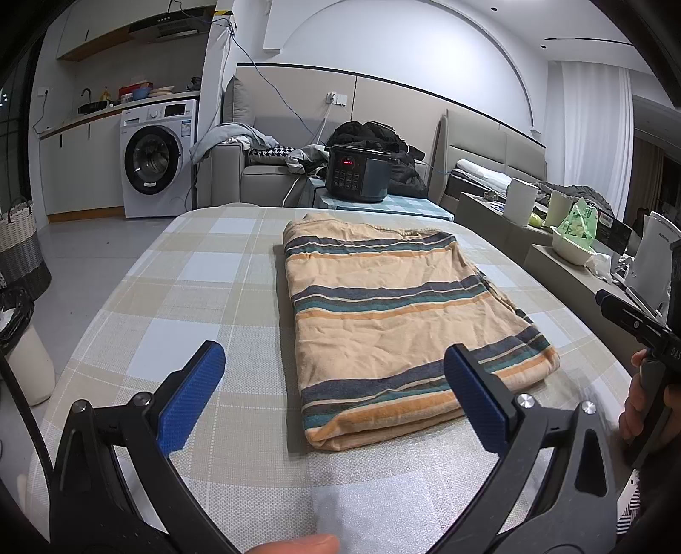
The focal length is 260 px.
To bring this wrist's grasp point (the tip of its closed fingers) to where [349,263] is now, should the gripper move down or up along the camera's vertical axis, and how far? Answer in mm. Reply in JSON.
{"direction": "up", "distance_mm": 43}

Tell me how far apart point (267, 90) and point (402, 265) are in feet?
7.509

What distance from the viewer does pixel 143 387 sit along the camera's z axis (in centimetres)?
14.8

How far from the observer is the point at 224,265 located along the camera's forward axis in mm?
324

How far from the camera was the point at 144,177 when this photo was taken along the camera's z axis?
4.508ft

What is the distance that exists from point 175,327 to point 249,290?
96mm

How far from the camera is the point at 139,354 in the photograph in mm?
173

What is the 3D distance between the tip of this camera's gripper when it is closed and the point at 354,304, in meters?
0.115

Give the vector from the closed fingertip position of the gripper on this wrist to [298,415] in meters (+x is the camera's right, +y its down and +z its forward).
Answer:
(-0.025, 0.066, 0.029)

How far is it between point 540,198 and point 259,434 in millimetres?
2724

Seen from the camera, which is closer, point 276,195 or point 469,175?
point 276,195

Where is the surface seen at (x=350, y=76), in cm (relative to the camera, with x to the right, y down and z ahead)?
(15.6, -183.6, 197.7)

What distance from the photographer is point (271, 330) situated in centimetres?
23.4

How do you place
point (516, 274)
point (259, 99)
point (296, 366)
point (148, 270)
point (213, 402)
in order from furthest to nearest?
point (259, 99)
point (516, 274)
point (148, 270)
point (296, 366)
point (213, 402)

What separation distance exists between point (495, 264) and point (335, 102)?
2.299m

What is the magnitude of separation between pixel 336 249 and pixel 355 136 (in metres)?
1.897

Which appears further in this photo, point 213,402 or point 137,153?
point 137,153

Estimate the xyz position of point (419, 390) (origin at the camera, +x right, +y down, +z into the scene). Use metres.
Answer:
(0.059, 0.083, 0.159)

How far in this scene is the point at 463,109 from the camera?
7.787 ft

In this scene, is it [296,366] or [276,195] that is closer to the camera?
[296,366]

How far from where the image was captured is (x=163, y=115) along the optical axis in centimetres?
121.4

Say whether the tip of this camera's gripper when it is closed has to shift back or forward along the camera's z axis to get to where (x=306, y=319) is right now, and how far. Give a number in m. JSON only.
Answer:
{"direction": "forward", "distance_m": 0.085}

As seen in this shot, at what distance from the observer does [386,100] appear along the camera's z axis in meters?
2.194

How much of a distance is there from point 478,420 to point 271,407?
0.140 meters

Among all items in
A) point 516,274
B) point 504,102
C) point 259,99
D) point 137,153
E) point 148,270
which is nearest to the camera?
point 148,270

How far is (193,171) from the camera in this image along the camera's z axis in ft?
4.822

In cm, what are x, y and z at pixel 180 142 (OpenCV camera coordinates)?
(-100.7, -83.7, 133.8)
